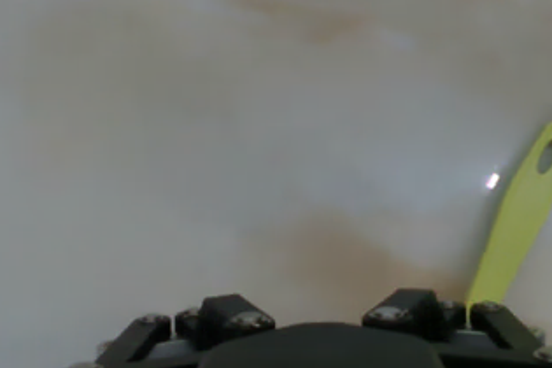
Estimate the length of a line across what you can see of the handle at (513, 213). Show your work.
Physical span ~ 1.7 cm
Edges: (499, 207), (541, 224)
Span in pixels = sqrt((541 - 499)**2 + (224 - 207)**2) = 45 px
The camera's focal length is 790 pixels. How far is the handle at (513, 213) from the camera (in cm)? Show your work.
Depth = focal length * physical span / span in pixels = 790 * 1.7 / 45 = 29.8 cm
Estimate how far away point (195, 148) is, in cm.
29.1
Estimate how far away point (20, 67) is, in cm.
28.4
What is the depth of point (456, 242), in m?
0.30
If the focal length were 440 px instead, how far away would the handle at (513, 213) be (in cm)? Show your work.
Depth = focal length * physical span / span in pixels = 440 * 1.7 / 45 = 16.6 cm
